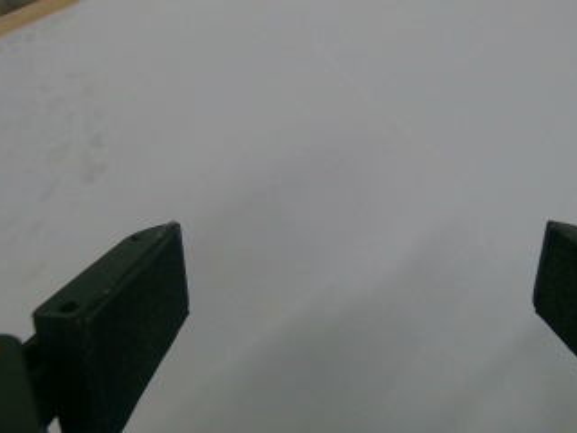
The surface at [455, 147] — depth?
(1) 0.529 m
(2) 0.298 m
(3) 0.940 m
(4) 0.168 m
(4)
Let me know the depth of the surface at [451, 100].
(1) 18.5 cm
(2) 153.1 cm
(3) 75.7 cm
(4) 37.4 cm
(1)
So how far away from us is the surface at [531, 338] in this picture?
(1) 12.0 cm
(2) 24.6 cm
(1)
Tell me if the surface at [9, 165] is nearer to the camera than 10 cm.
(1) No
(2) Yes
(1)
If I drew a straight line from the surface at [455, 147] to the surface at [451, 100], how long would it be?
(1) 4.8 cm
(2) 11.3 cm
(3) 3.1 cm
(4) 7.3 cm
(3)
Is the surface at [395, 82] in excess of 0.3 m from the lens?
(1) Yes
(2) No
(2)
